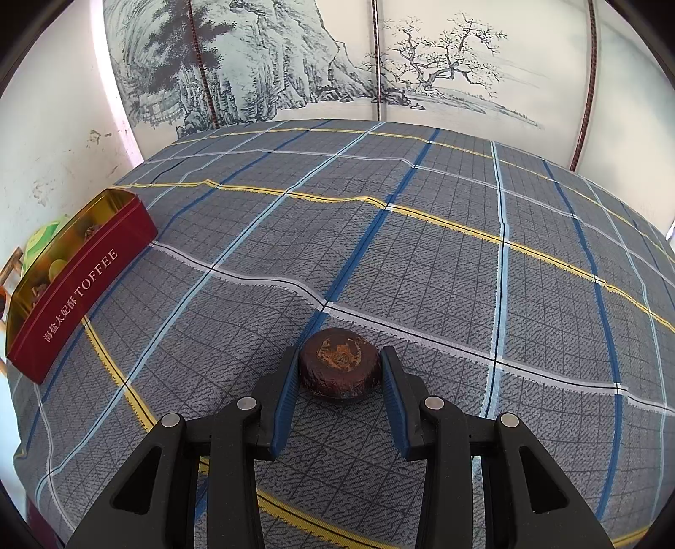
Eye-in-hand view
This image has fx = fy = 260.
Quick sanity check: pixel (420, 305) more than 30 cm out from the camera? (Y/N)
N
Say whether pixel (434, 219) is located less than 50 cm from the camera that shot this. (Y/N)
Y
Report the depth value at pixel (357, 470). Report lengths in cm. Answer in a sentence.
The range from the camera to pixel (357, 470) is 9.4 cm.
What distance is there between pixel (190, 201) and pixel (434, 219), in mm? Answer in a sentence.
As the crow flies, pixel (190, 201) to pixel (434, 219) is 267 mm.
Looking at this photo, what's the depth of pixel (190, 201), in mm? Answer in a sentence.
In camera coordinates, pixel (190, 201) has a depth of 262 mm.
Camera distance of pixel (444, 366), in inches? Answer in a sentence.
From where the picture was taken, pixel (444, 366) is about 4.8 in away.
